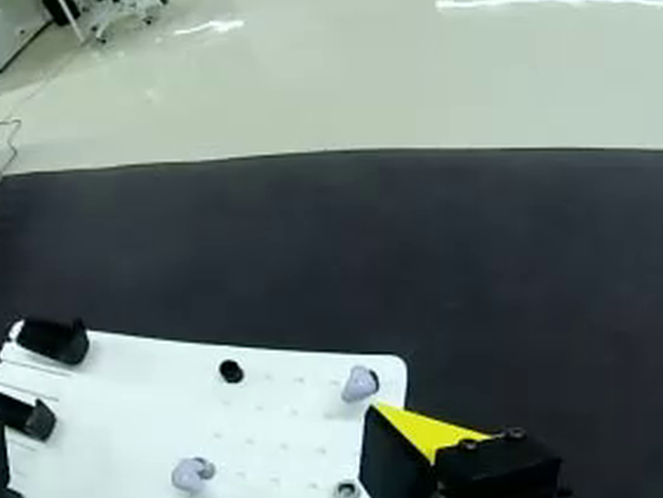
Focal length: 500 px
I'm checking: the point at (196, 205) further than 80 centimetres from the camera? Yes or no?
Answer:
No.
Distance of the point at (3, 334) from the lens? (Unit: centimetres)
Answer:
33.8 centimetres.
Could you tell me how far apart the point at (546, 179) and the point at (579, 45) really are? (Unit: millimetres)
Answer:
1802 millimetres.
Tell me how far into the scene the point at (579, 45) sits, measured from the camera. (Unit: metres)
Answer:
1.725 metres.
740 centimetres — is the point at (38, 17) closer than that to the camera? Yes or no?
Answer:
Yes.
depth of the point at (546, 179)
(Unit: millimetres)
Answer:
345 millimetres.
